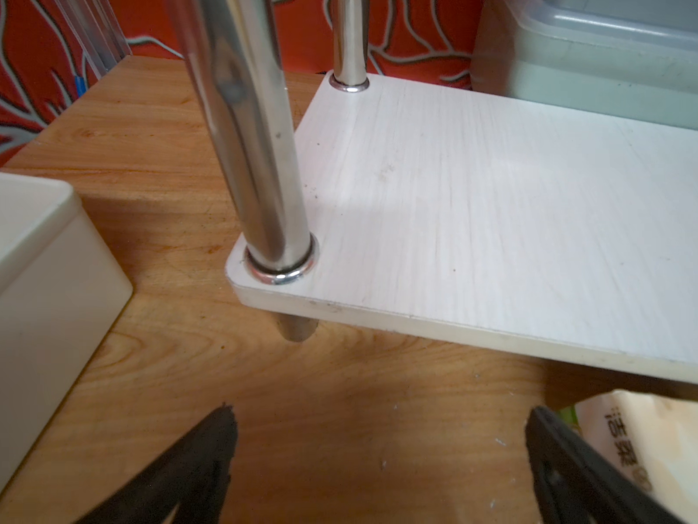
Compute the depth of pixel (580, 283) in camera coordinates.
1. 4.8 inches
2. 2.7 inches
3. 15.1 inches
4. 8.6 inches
1
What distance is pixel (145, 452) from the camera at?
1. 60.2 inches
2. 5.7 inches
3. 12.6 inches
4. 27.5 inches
2
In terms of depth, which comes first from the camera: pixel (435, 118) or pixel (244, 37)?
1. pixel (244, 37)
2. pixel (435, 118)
1
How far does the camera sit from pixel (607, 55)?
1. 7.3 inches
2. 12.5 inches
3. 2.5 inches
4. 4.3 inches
1
